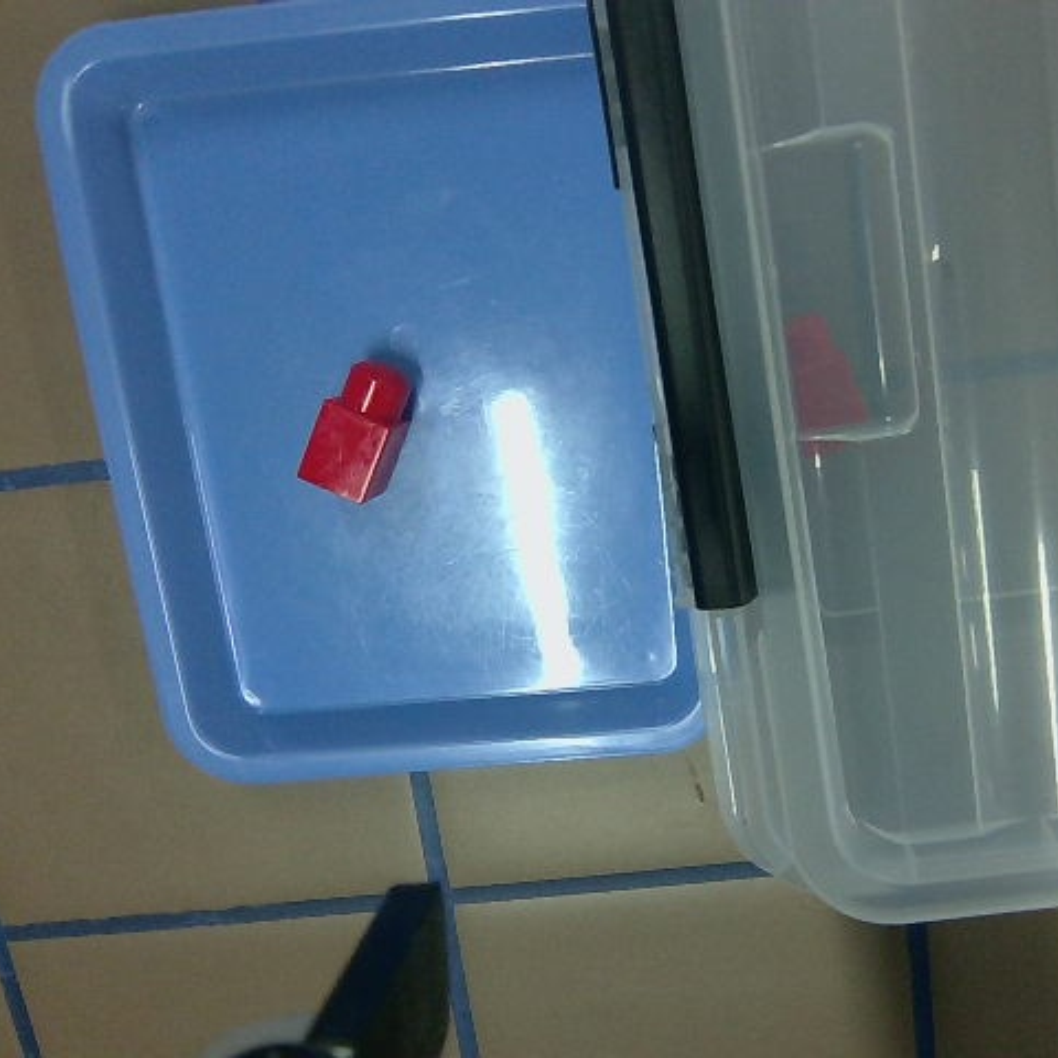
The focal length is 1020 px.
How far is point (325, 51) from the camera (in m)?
0.412
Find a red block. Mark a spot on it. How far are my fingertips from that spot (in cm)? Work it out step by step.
Where the fingertips would meet: at (753, 899), depth ~ 16.0 cm
Red block: at (362, 428), depth ~ 43.3 cm
Forward = object depth - fingertip depth = 43.3 - 16.0 = 27.3 cm
Right of the fingertips ~ -14.4 cm
Down from the fingertips ~ -10.2 cm
Straight-line distance = sqrt(forward**2 + right**2 + down**2) = sqrt(27.3**2 + (-14.4)**2 + (-10.2)**2) = 32.5 cm
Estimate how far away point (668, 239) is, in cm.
27.2
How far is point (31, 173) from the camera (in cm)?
44.3
